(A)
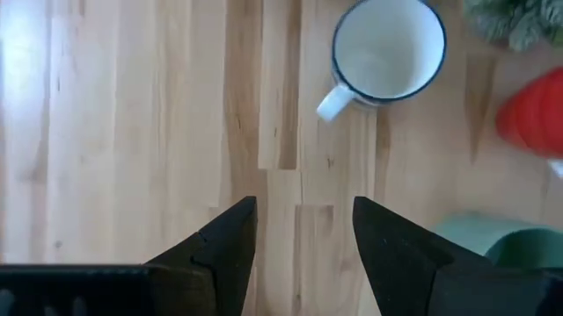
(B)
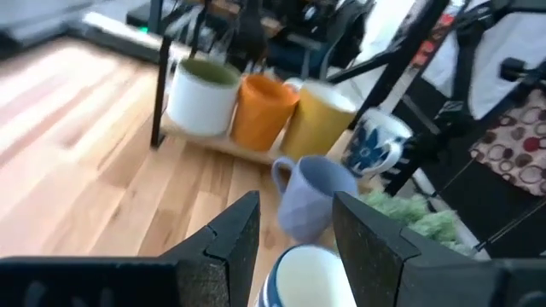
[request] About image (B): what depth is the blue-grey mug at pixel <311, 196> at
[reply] 34.4cm
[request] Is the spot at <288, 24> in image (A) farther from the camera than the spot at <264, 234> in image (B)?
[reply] No
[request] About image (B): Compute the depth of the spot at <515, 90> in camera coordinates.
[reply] 197.5cm
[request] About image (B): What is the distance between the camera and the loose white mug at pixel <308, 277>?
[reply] 23.7cm
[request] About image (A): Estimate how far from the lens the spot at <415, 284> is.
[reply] 6.7cm
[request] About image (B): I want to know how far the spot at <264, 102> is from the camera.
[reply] 38.7cm
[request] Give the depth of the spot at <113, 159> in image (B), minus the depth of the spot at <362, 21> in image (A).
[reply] 16.8cm
